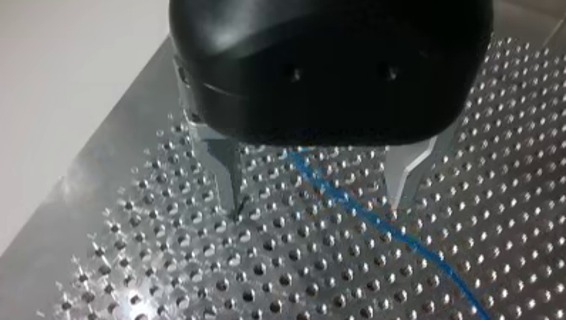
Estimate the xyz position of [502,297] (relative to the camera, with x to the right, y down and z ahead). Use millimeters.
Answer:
(159, 100, 311)

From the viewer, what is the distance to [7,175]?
1.140 ft

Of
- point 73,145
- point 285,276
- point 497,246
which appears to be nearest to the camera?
point 285,276

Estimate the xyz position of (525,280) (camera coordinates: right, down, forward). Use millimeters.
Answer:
(180, 90, 319)

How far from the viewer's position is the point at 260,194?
0.35 m

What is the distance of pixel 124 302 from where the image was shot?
0.29 m

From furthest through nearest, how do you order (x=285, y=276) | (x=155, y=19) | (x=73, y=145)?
(x=155, y=19)
(x=73, y=145)
(x=285, y=276)

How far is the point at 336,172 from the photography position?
0.36 meters

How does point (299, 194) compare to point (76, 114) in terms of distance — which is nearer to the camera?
point (299, 194)

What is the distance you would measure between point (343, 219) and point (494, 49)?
0.27 metres

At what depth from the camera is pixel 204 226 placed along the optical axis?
32.7 cm

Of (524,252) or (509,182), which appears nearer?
(524,252)

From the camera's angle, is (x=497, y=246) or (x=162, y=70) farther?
(x=162, y=70)

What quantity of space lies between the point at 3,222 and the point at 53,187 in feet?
0.14

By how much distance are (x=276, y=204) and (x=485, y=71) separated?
0.26m

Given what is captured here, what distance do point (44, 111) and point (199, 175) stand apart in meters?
0.16

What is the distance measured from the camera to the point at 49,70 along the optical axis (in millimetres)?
412

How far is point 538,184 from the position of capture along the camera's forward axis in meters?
0.37

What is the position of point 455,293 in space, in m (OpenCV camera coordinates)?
(0.125, 0.096, 0.310)

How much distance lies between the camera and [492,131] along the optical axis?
0.40 m

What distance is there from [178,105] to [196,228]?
120mm

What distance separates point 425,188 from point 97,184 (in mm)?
265

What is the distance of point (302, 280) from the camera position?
31.0 cm
